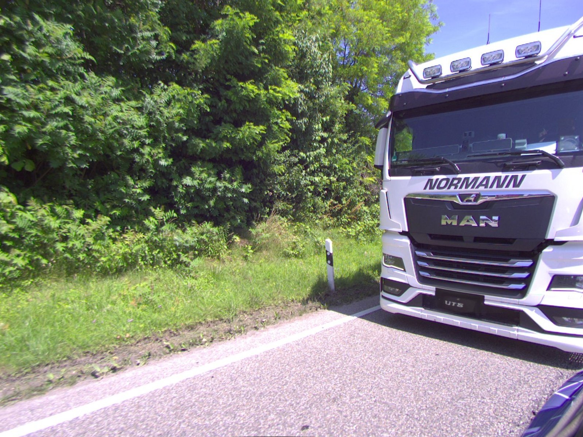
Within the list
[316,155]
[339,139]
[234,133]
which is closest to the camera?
[234,133]

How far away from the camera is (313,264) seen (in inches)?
357

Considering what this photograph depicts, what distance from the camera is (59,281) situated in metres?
5.80

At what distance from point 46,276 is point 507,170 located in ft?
22.1

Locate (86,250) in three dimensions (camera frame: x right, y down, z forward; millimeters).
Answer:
(-3585, 526, 6155)

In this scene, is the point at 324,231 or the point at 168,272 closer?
the point at 168,272

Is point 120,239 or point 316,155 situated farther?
point 316,155

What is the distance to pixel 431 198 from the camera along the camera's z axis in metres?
4.74

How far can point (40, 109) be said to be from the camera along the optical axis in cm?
531

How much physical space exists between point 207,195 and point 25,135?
3.69 m

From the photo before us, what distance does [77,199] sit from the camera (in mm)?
7261

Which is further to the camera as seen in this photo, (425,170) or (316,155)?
(316,155)

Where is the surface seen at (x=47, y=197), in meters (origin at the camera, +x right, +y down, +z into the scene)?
(-4.66, -0.38, 6.69)

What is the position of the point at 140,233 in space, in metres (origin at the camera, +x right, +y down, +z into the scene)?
(-3.20, 0.31, 7.51)

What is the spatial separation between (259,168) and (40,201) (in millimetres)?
5208

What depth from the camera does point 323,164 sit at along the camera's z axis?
12.3m

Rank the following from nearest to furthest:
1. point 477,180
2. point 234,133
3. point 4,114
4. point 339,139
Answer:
point 477,180
point 4,114
point 234,133
point 339,139

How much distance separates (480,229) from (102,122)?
5991mm

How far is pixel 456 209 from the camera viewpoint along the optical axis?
4.49 meters

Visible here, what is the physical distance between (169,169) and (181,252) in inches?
75.4

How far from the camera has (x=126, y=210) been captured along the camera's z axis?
285 inches

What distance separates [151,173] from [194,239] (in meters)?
1.53

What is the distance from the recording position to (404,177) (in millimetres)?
5011
